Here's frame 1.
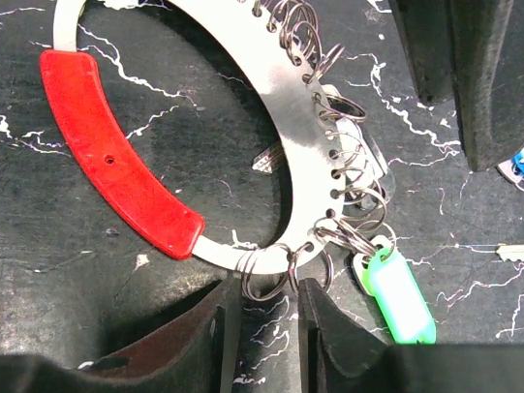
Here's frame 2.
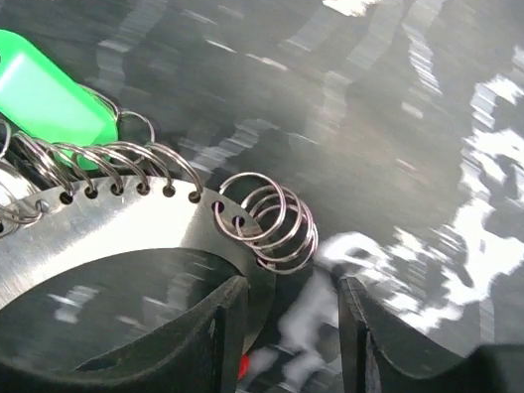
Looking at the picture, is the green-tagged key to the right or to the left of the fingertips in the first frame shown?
Right
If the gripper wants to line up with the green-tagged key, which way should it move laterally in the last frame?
Left
